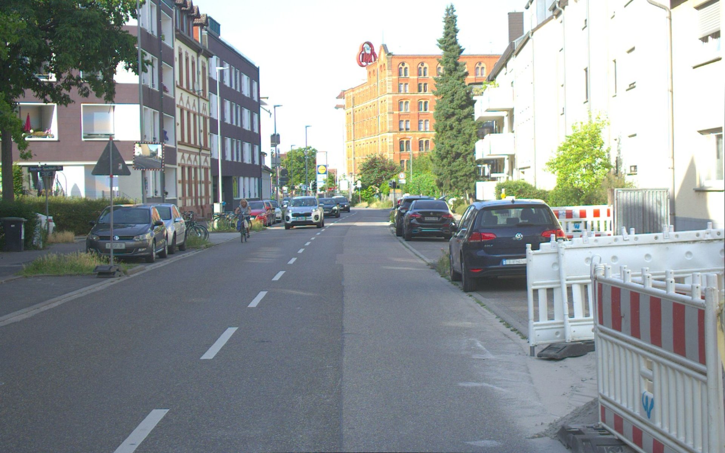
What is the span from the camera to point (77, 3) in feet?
146

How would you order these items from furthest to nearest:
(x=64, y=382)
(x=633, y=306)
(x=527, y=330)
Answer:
(x=527, y=330)
(x=64, y=382)
(x=633, y=306)

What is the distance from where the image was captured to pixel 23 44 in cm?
4547

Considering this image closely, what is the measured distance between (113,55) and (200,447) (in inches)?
1659

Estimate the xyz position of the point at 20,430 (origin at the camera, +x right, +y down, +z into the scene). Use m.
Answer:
(-2.31, 1.41, 8.80)

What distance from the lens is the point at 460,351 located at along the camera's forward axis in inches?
509

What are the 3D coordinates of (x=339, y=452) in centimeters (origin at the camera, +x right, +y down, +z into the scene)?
(-12, 139, 785)

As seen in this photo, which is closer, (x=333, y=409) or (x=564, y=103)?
(x=333, y=409)

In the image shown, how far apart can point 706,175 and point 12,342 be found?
18712 millimetres

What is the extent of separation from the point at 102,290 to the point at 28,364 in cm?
1019

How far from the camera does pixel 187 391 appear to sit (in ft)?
33.8

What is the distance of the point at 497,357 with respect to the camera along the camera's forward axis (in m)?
12.5

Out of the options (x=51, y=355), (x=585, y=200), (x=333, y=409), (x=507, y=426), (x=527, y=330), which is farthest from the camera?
(x=585, y=200)

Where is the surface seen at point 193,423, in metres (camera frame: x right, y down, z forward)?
(-1.15, 1.38, 8.91)

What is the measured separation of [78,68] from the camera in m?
51.3

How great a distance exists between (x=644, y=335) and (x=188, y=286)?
53.9ft

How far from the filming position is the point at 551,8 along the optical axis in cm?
6625

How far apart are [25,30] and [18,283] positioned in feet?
49.6

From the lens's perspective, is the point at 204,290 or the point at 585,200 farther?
the point at 585,200

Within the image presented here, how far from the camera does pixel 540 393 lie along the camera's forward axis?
1017cm

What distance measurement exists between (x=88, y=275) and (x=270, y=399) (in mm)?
17002

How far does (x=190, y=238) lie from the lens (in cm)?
3867

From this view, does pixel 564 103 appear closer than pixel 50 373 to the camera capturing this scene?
No
